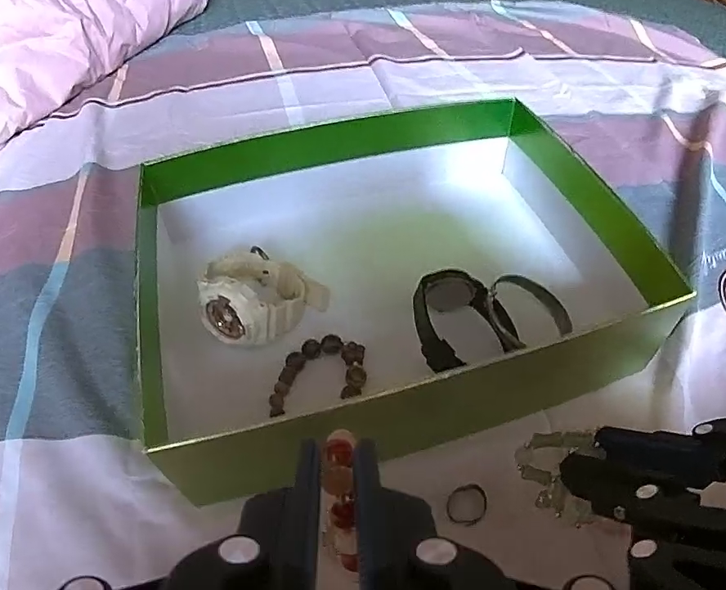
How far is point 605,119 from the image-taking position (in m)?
0.480

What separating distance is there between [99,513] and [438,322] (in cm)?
22.5

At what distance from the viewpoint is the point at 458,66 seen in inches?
21.80

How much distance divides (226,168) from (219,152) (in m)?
0.014

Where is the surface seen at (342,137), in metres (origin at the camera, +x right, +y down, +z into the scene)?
(-0.013, -0.108, 0.334)

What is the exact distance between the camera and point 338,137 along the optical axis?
1.087 ft

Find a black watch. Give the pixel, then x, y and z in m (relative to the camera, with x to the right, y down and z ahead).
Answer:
(448, 314), at (0.053, 0.012, 0.308)

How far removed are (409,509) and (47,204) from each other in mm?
446

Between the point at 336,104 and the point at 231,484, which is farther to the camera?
the point at 336,104

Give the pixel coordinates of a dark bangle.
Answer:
(530, 302)

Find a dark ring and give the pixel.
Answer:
[466, 504]

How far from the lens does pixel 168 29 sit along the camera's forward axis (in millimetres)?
662

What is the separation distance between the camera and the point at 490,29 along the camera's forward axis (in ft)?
2.109

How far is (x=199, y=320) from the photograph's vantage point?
305mm

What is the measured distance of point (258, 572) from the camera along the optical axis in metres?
0.071

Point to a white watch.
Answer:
(252, 306)

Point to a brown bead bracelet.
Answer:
[321,367]

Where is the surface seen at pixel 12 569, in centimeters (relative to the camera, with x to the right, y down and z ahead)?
(-19.0, 14.7, 19.4)

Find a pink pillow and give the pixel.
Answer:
(31,20)

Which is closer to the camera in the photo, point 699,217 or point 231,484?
point 231,484

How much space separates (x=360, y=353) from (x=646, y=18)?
99.6 centimetres

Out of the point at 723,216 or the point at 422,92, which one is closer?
the point at 723,216

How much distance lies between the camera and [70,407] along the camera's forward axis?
10.32 inches
